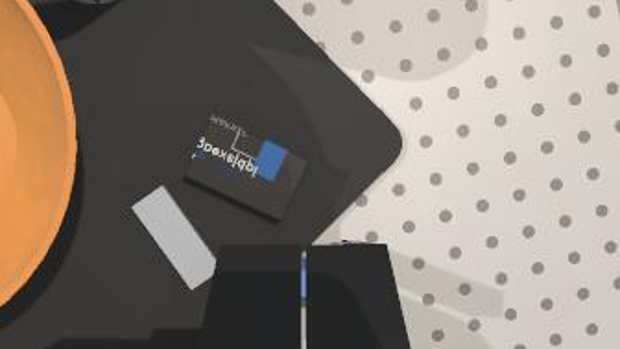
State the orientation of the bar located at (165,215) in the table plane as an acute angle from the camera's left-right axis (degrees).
55°

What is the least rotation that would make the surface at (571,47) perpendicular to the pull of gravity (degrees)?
0°

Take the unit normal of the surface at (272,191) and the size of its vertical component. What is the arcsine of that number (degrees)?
90°

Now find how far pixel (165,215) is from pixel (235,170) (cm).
5 cm

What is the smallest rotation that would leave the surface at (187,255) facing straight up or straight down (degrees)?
0°

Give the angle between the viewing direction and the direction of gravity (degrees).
2°

